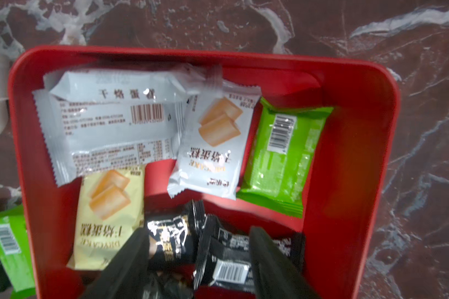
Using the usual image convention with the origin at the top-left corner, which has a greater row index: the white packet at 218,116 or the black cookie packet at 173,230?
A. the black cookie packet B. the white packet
A.
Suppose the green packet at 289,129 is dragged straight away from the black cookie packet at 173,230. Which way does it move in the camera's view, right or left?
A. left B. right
B.
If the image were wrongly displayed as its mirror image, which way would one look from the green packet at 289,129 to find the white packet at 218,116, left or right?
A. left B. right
B.
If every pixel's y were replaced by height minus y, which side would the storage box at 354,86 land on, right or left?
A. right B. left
A.
